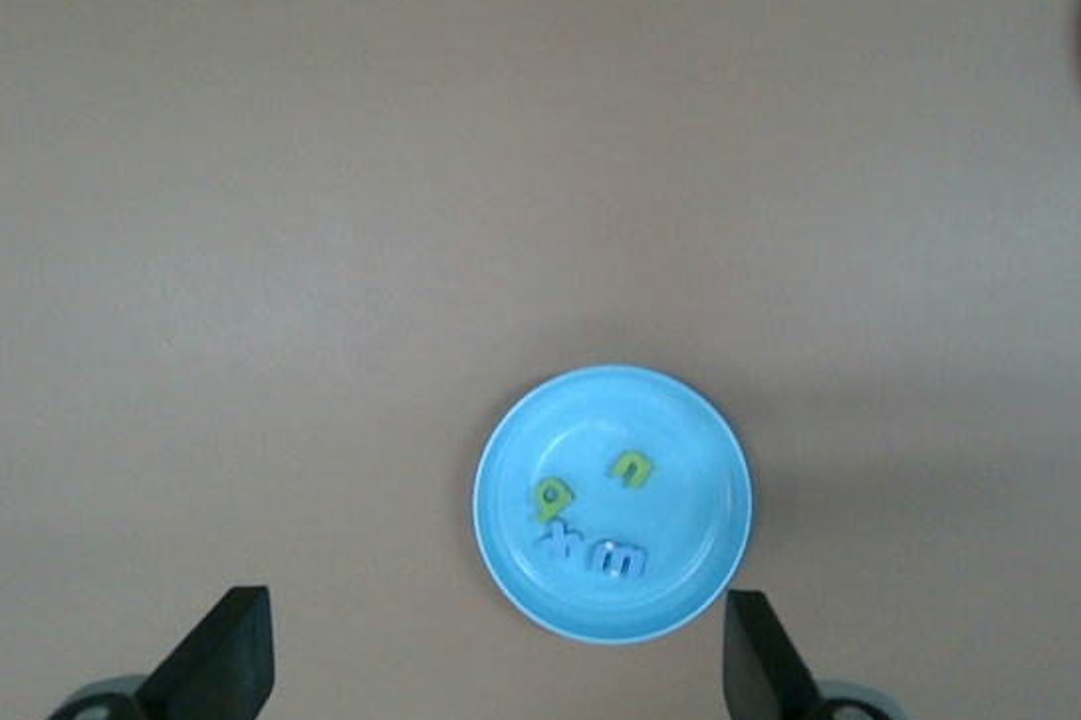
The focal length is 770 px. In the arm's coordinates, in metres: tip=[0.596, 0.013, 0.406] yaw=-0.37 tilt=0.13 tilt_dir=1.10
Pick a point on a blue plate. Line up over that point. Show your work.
Blue plate: pixel (611, 492)
Going straight down, the gripper lands at: (526, 449)
Gap right in the image ≈ 0.062 m
Gap up in the image ≈ -0.034 m
Image right, in the arm's axes = (cos(yaw), sin(yaw)) = (cos(-0.37), sin(-0.37)) = (0.932, -0.362)
Image up, in the arm's axes = (-sin(yaw), cos(yaw)) = (0.362, 0.932)
Move = gap right × image right + gap up × image up = 0.062 × (0.932, -0.362) + (-0.034) × (0.362, 0.932) = (0.045, -0.054) m
New position = tip + move = (0.596, 0.013) + (0.045, -0.054) = (0.641, -0.041) m
Length of the move = √(0.045² + (-0.054)²) = 0.070 m
Lined up before the move (within 0.02 m)? 0.070 ≥ 0.02, so no
